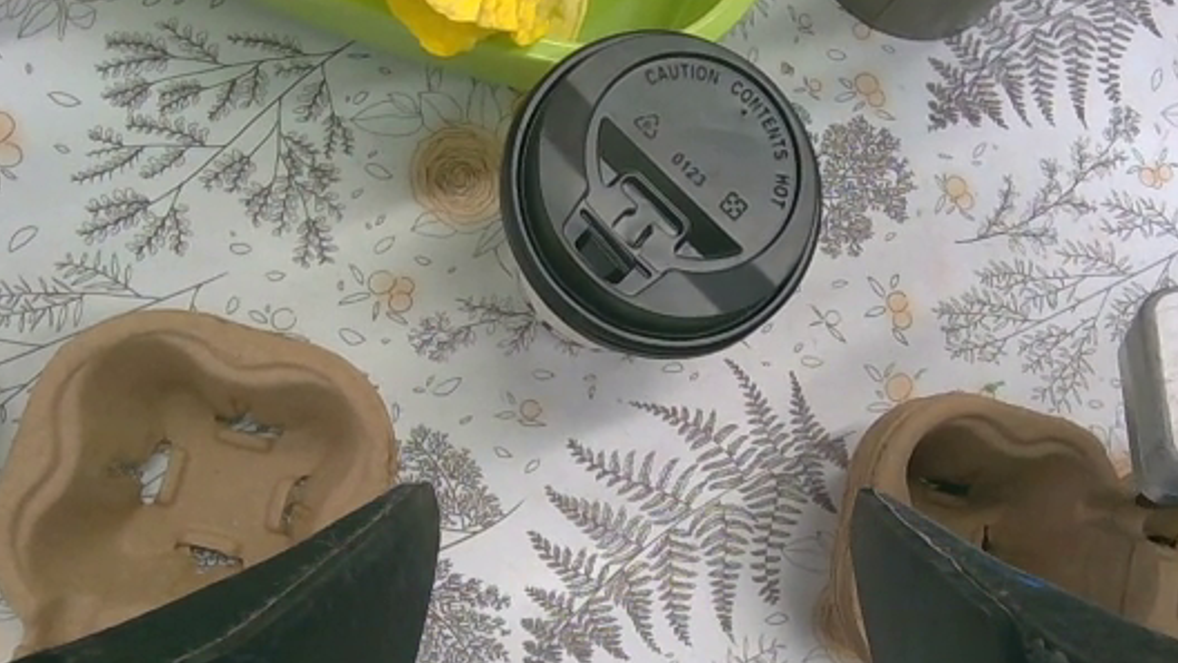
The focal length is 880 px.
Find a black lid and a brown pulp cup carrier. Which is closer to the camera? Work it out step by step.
Black lid: at (661, 199), depth ≈ 22.9 cm
Brown pulp cup carrier: at (271, 438), depth ≈ 30.4 cm
Comparison: 22.9 < 30.4
Closer to the camera: black lid
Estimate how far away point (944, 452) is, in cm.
32.7
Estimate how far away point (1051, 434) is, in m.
0.315
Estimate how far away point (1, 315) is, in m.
0.292
